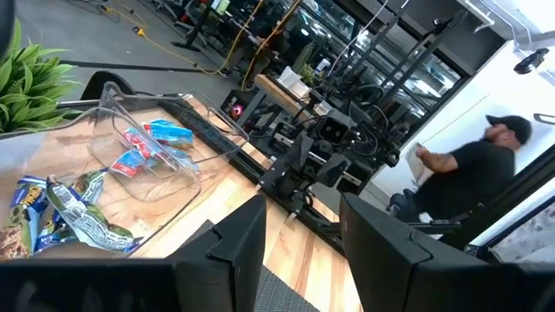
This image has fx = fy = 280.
Q1. The spot at pixel column 116, row 61 or the spot at pixel column 405, row 99: which one is farther away from the camera?
A1. The spot at pixel column 405, row 99

Q2. how far away is the spot at pixel column 179, row 90 from the camera in this shot
A2. 9.6 feet

Q3. What's the distance from my viewpoint to the spot at pixel column 282, row 217?
A3. 2.1 feet

Q4. Need the closer of the spot at pixel column 101, row 252 and the spot at pixel column 535, row 55 to the camera.
A4. The spot at pixel column 101, row 252

Q5. Camera-to-spot at pixel column 194, row 90 range?
A5. 10.6 feet

Q6. If you measured straight from the spot at pixel column 179, row 90 to the spot at pixel column 116, row 61 with a ruler, what would you get?
A6. 2.0 feet

